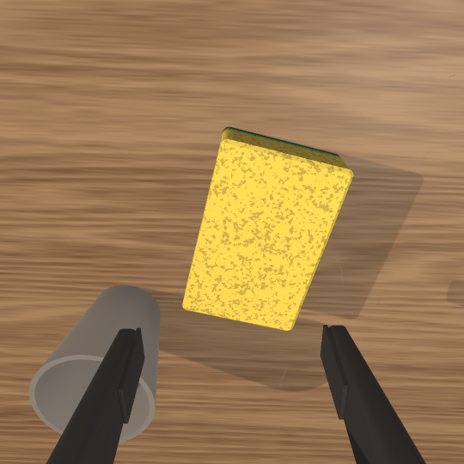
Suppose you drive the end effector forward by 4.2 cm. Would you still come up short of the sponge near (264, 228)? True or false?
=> True.
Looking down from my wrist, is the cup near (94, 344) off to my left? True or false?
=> True.
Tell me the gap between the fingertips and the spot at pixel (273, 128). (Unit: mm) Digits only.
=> 130
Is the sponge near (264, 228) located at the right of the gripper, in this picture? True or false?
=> True.
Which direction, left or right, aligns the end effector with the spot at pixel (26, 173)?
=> left
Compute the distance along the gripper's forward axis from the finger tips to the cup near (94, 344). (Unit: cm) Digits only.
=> 5
